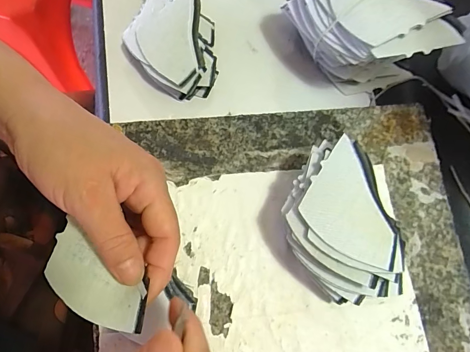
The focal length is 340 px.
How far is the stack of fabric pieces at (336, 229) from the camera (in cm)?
25.5
